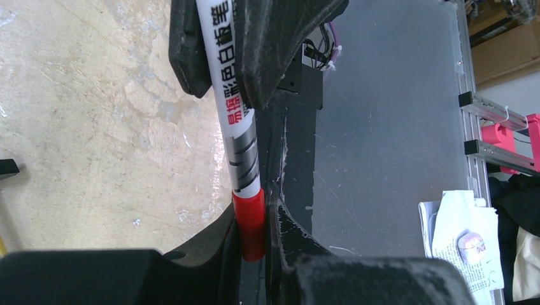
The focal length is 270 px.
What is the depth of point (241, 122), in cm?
7.9
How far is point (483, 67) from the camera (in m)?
2.053
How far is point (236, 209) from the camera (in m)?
0.103
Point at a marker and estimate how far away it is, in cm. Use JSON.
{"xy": [216, 16], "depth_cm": 5.7}
